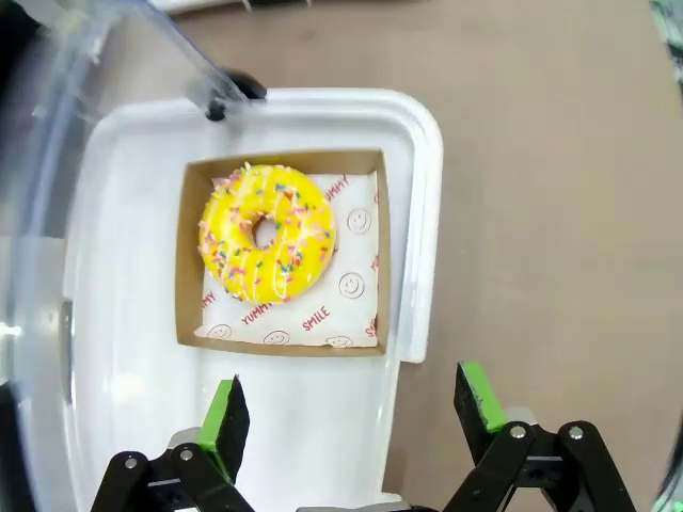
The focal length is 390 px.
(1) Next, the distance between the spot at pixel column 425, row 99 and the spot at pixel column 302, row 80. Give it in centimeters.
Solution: 10
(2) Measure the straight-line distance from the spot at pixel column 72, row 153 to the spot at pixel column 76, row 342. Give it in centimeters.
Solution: 17
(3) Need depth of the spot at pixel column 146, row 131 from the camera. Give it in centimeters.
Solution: 30
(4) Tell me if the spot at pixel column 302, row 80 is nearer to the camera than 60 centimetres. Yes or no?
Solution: yes
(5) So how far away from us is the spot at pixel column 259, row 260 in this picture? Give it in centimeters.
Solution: 24
